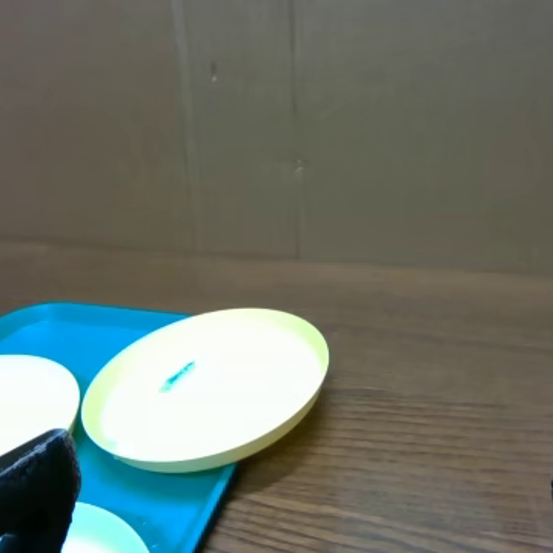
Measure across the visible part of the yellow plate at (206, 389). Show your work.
Actual size ≈ 17.9 cm
Opposite edges: (86, 431), (328, 351)
Size in the image = √((328 - 86)² + (431 - 351)²) = 255 px
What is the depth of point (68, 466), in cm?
9.2
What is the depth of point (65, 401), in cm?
37.9
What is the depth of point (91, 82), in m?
0.634
